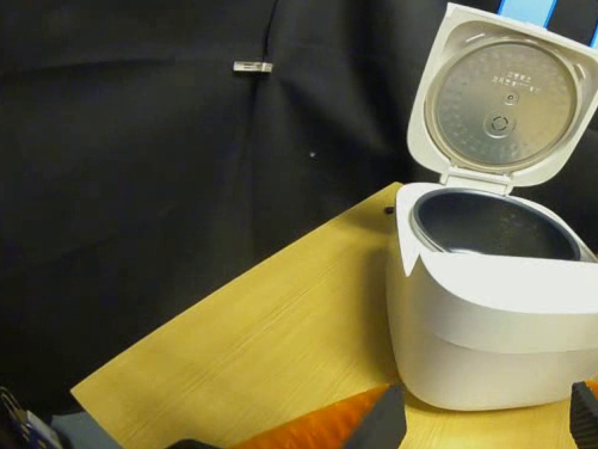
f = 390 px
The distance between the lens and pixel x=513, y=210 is 43.2 centimeters.
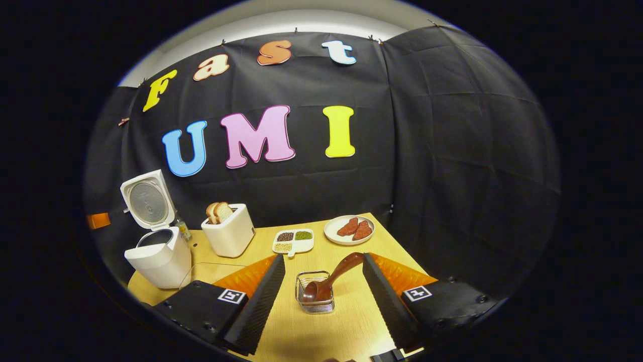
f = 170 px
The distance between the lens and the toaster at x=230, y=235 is 47.0 centimeters.
